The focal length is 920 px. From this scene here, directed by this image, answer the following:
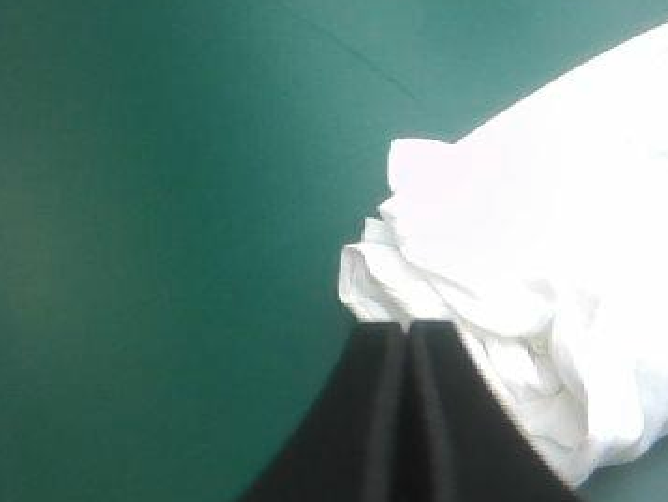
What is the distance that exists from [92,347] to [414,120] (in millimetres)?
192

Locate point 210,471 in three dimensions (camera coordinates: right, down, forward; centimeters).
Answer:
(-5.4, 9.6, 43.3)

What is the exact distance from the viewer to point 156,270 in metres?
0.47

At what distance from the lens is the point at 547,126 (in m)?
0.43

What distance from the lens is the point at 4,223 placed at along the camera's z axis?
1.636ft

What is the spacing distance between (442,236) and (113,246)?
0.568ft

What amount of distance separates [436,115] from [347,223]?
0.07 m

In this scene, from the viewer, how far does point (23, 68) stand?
20.94 inches

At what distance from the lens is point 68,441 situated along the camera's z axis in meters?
0.45

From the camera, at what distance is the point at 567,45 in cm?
47.0

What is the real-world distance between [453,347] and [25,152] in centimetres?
44.6

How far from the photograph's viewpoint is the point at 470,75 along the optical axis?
47.5 centimetres

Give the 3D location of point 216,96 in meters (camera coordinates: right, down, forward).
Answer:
(-0.064, -0.084, 0.501)

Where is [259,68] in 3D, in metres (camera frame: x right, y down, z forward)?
(-0.041, -0.100, 0.503)

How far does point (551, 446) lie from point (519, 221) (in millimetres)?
96

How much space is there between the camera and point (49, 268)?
48.4 cm

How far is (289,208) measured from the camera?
1.541 ft

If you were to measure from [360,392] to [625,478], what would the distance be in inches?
13.01
